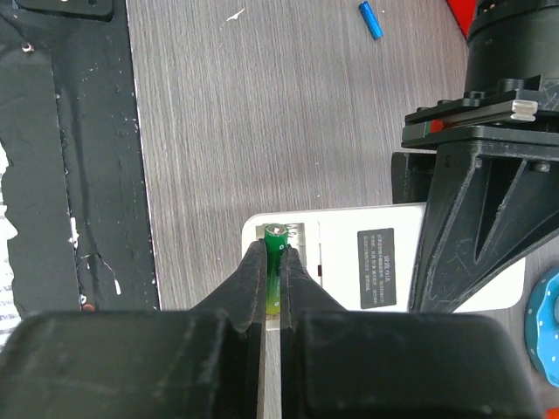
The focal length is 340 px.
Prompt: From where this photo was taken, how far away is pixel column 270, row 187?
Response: 34.8 centimeters

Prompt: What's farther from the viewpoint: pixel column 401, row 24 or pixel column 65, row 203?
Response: Pixel column 401, row 24

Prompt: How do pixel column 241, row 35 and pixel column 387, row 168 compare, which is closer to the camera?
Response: Pixel column 241, row 35

